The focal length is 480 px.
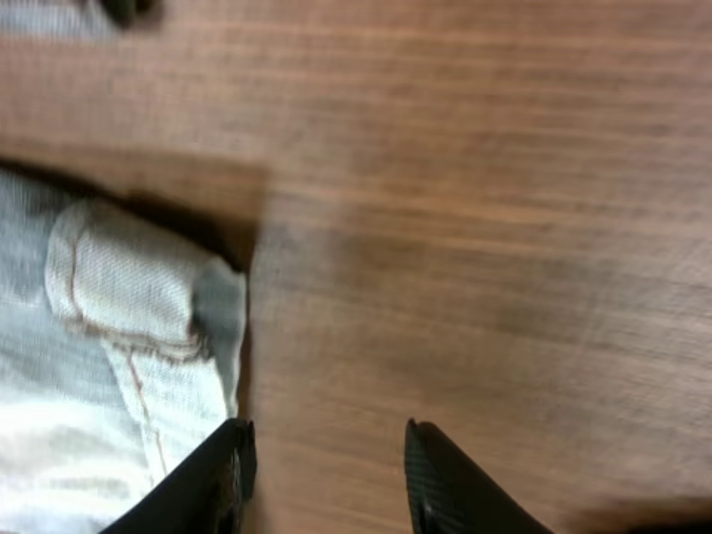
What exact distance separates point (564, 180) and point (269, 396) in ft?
0.319

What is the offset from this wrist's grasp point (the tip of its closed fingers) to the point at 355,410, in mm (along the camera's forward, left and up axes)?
(39, -5, -5)

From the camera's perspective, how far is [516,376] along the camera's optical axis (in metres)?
0.113

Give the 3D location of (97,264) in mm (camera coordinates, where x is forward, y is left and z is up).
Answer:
(101, 56, 0)

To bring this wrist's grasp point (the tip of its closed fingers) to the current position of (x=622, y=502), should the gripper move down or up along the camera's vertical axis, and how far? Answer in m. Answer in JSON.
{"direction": "down", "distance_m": 0.029}

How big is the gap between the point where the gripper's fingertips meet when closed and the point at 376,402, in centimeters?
3.6

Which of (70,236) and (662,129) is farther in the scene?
(70,236)

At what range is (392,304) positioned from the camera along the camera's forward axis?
0.108 metres

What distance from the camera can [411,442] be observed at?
0.094 metres

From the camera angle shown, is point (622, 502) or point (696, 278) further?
point (622, 502)

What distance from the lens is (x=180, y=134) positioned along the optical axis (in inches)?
3.65

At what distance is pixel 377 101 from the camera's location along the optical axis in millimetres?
81

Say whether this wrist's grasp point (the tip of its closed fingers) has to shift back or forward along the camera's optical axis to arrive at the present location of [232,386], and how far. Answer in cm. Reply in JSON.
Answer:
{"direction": "forward", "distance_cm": 3.5}

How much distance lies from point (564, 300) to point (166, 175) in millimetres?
85

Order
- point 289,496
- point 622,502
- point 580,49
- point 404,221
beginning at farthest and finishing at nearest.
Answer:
point 289,496
point 622,502
point 404,221
point 580,49

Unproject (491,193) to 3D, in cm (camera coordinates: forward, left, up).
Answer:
(8.7, -2.4, 1.3)

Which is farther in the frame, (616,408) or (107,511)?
(107,511)

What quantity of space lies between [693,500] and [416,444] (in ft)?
0.288

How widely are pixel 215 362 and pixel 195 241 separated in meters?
0.032

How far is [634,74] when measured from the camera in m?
0.072

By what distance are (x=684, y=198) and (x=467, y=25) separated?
0.045 m

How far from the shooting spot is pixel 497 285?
99 mm

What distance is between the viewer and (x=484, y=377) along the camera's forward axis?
4.54 inches

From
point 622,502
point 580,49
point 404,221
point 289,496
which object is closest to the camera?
point 580,49

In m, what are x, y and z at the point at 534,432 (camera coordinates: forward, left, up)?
(0.123, -0.045, -0.042)

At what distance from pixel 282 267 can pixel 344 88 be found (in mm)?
43

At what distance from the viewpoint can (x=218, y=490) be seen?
70 millimetres
